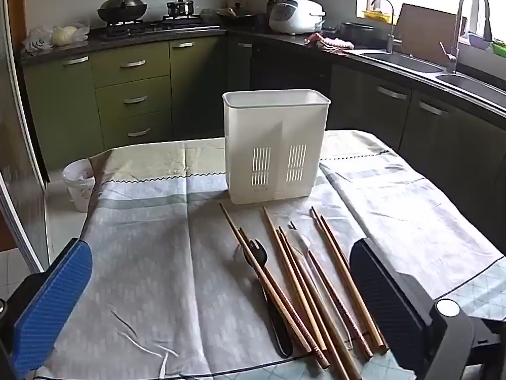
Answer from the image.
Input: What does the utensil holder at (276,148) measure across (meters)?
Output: approx. 0.14 m
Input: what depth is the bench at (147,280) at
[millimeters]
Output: approx. 339 mm
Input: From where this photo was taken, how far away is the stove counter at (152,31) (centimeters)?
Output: approx. 176 cm
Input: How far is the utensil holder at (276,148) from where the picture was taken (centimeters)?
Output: approx. 43 cm
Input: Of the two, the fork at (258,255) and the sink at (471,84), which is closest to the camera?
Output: the fork
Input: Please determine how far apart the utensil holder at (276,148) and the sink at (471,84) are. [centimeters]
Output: approx. 119 cm
